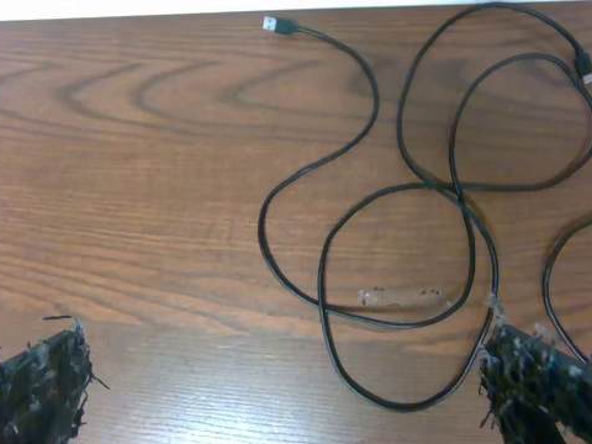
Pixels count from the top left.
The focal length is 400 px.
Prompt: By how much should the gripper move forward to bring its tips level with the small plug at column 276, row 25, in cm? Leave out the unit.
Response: 39.8

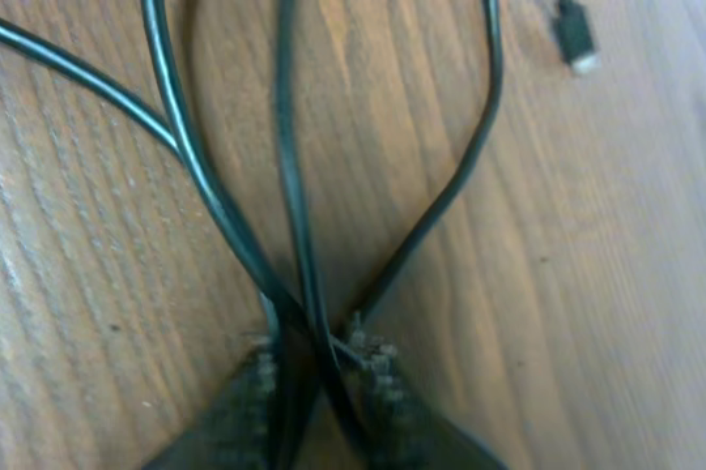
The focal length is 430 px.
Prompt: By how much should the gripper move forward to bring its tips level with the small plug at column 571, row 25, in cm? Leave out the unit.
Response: 13.6

